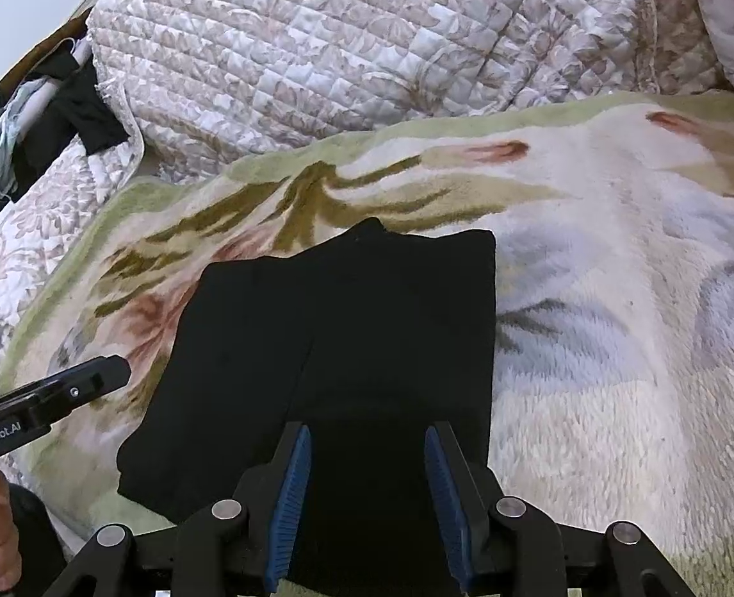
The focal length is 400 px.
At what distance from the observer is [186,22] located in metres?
0.445

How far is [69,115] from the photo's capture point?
500 mm

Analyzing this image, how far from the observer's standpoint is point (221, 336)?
0.231 metres

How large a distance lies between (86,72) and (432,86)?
639mm

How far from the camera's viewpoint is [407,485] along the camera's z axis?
143mm

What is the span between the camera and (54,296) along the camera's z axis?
1.381ft

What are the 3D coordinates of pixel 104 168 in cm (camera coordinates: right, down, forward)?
(-45.1, -23.7, 54.6)

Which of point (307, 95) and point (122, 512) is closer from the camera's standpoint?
point (122, 512)

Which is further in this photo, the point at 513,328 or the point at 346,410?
the point at 513,328

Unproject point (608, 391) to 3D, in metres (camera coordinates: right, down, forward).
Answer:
(0.110, 0.040, 0.151)

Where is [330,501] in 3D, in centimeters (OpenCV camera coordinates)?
(-1.5, 8.4, 14.7)

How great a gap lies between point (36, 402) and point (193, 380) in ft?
0.330

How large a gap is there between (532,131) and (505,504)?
357mm

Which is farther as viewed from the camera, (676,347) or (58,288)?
(58,288)

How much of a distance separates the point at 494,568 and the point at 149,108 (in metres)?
0.696

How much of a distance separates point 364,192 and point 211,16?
1.311 ft

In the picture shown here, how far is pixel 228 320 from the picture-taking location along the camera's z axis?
0.239 meters

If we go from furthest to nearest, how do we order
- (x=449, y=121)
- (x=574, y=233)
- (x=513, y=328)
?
(x=449, y=121)
(x=574, y=233)
(x=513, y=328)

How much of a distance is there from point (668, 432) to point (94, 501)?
36.5 centimetres

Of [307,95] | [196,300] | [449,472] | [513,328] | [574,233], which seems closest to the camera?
[449,472]

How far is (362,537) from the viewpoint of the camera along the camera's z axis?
0.445 ft

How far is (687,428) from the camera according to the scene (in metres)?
0.124

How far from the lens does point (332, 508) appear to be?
146 millimetres
